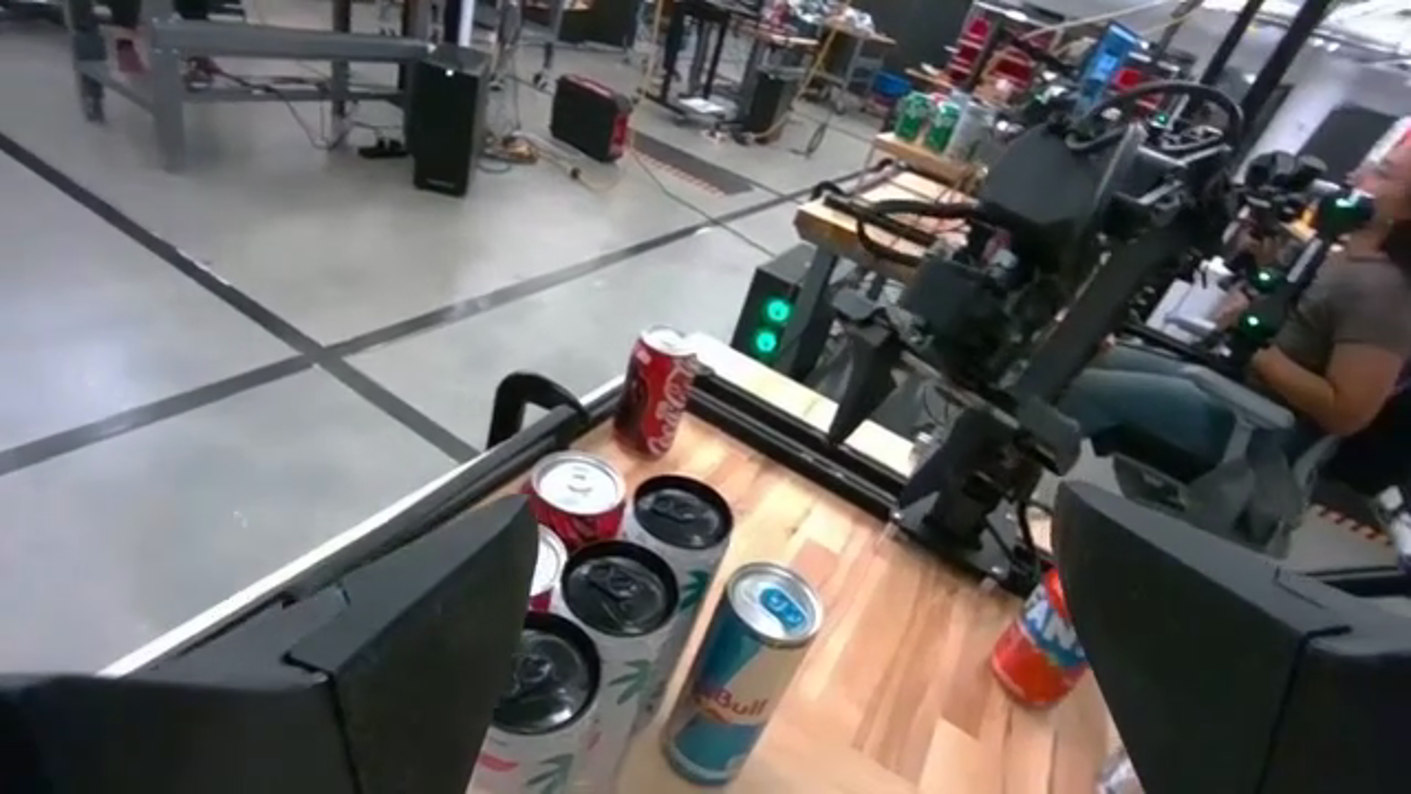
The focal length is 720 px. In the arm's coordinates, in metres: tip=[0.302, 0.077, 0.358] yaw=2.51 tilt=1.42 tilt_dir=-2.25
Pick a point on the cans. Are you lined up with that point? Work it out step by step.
Cans: pixel (629, 596)
Going straight down, the gripper lands: below the picture
Gap right in the picture ≈ 0.000 m
Gap up in the picture ≈ 0.147 m
Picture right, in the arm's axes = (cos(yaw), sin(yaw)) = (cos(2.51), sin(2.51)) = (-0.807, 0.590)
Picture up, in the arm's axes = (-sin(yaw), cos(yaw)) = (-0.590, -0.807)
Move = gap right × picture right + gap up × picture up = 0.000 × (-0.807, 0.590) + 0.147 × (-0.590, -0.807) = (-0.087, -0.119) m
Goal = tip + move = (0.302, 0.077) + (-0.087, -0.119) = (0.215, -0.042) m
Length of the move = √((-0.087)² + (-0.119)²) = 0.147 m
Lined up (within 0.02 m)? 0.147 ≥ 0.02, so no
